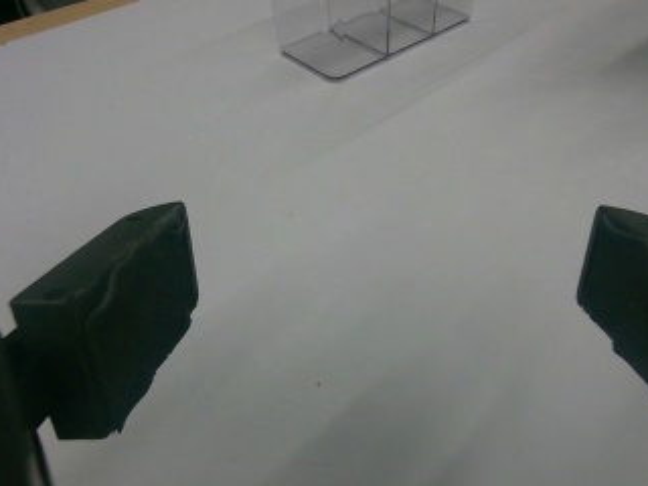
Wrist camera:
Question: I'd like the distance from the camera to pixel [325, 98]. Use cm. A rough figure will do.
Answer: 25 centimeters.

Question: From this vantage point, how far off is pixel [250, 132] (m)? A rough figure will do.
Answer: 0.23 meters.

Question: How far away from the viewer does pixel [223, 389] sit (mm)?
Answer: 140 millimeters.

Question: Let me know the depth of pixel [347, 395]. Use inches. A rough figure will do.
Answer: 5 inches.

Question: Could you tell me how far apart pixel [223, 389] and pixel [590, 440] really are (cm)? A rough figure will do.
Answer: 11 centimeters.

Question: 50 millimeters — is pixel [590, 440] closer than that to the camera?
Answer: No.

